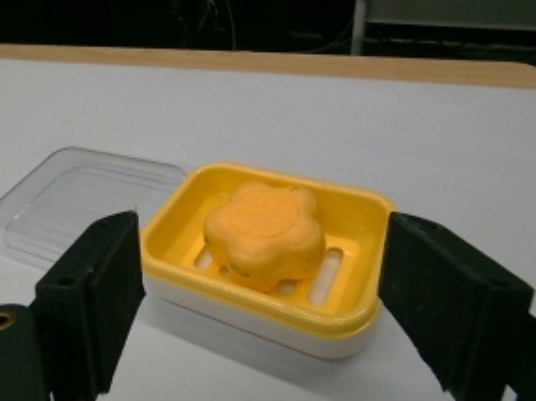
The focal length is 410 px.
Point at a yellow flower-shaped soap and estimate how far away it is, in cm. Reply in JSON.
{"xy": [263, 231], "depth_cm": 20.2}
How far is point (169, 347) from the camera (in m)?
0.216
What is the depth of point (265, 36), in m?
1.620
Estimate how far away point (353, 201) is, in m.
0.228
